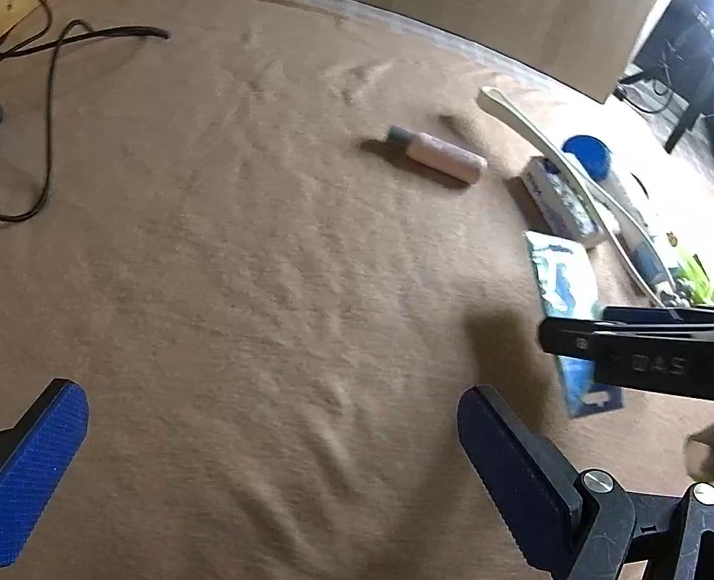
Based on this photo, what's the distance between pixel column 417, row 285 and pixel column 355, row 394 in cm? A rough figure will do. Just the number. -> 7
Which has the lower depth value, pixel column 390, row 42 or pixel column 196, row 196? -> pixel column 196, row 196
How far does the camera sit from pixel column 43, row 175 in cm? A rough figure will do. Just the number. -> 22
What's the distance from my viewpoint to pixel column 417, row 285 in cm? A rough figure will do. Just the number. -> 26
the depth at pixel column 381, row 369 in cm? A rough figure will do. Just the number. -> 23
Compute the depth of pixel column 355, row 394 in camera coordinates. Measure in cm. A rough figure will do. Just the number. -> 22
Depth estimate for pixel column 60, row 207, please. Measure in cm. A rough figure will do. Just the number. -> 21
